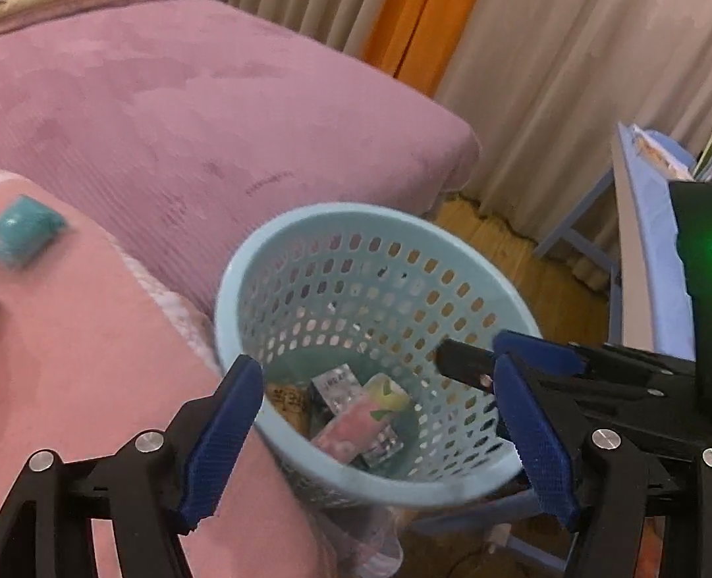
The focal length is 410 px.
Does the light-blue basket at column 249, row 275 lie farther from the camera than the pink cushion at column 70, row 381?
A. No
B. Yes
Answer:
B. Yes
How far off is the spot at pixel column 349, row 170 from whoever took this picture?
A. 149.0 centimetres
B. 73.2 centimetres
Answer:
B. 73.2 centimetres
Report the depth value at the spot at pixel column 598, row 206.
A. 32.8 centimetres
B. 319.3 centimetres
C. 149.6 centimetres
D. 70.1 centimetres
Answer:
C. 149.6 centimetres
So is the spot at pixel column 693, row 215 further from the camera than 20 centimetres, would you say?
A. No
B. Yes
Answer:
A. No
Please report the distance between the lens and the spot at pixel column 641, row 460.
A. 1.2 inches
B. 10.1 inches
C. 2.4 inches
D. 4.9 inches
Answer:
C. 2.4 inches
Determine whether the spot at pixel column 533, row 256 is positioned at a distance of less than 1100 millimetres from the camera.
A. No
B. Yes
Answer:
A. No
